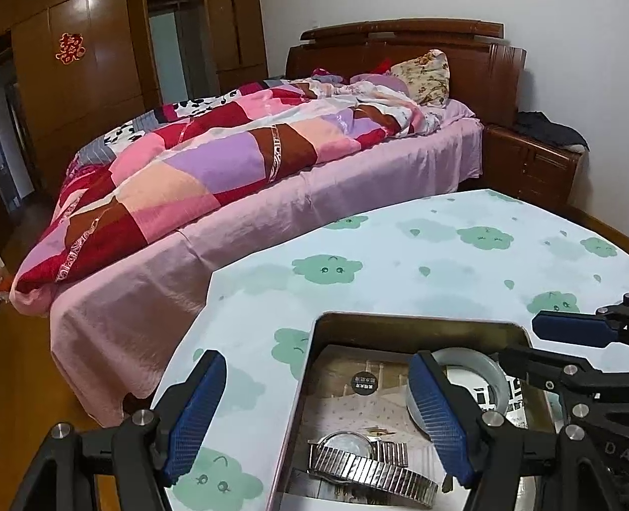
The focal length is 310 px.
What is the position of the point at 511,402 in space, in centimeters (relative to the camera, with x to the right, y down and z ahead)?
(13.5, 9.8, 16.3)

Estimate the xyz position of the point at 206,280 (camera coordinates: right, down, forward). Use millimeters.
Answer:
(-262, 58, 720)

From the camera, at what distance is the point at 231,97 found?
1.832m

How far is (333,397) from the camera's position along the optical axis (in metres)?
0.194

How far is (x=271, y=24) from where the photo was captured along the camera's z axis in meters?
2.687

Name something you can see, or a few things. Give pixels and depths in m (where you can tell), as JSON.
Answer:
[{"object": "green-cloud cloth", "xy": [414, 254], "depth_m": 0.311}, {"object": "shallow metal tin box", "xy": [419, 322], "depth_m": 0.193}, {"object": "pale green jade bangle", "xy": [474, 360]}, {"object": "stretch metal band", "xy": [371, 468]}]

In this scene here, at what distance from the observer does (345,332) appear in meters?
0.211

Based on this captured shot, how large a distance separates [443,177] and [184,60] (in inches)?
135.21

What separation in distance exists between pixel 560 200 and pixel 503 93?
0.633m

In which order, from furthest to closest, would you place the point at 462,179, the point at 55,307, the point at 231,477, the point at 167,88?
1. the point at 167,88
2. the point at 462,179
3. the point at 55,307
4. the point at 231,477

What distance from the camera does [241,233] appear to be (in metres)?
0.753

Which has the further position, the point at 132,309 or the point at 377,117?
the point at 377,117

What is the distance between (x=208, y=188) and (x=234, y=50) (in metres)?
2.871

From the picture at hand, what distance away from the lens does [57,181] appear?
2.113m

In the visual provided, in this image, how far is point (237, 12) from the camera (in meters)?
2.482

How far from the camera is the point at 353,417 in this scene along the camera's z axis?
0.181 meters

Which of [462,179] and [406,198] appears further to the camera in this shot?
[462,179]

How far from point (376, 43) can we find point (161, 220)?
6.362 ft
